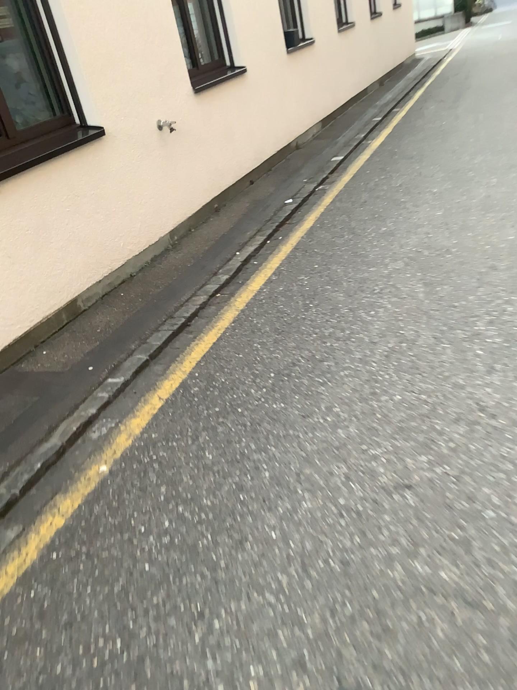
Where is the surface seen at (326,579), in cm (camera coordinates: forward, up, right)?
(158, -67, 19)

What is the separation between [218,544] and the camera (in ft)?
5.85

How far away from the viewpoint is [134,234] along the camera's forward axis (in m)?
4.14

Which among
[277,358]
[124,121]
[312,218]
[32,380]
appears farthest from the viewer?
[312,218]

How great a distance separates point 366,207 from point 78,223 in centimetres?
222

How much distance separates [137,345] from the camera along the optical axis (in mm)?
3125

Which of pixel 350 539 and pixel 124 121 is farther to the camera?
pixel 124 121

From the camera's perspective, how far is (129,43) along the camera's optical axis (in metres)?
4.03

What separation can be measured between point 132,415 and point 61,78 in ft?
7.54

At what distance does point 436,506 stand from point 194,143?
12.9 ft

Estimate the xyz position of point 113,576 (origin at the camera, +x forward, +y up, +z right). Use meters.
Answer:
(1.75, -0.73, -0.44)

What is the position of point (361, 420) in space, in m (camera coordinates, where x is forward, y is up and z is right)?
(2.18, -0.32, 0.39)

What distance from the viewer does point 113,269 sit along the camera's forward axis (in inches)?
155

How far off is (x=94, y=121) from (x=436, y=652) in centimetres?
352

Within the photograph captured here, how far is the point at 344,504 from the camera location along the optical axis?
5.95 feet

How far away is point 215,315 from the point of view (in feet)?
10.9

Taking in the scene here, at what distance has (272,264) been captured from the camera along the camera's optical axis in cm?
386

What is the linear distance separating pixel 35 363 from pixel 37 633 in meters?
1.71

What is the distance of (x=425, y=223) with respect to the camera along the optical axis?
12.9 ft

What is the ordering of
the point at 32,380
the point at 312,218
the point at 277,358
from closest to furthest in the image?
the point at 277,358 → the point at 32,380 → the point at 312,218

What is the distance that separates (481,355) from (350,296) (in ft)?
3.13

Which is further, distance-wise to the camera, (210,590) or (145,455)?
(145,455)

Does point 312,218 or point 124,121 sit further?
point 312,218
